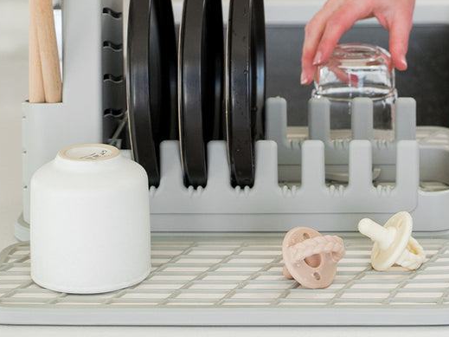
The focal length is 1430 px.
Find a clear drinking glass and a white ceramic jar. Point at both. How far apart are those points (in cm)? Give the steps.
Clear drinking glass: pixel (357, 82), depth ≈ 140.9 cm
White ceramic jar: pixel (89, 222), depth ≈ 97.8 cm
Gap in the image plane ≈ 20.1 cm
Depth gap = 140.9 - 97.8 = 43.1 cm
Total distance = √(gap in the image plane² + depth gap²) = √(20.1² + 43.1²) = 47.6 cm
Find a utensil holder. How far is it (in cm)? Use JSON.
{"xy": [80, 71], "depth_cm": 108.7}
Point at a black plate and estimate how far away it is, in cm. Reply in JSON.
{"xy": [150, 68], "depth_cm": 111.8}
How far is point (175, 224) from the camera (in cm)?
112.2
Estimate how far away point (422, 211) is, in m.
1.126
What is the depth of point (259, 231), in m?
1.127
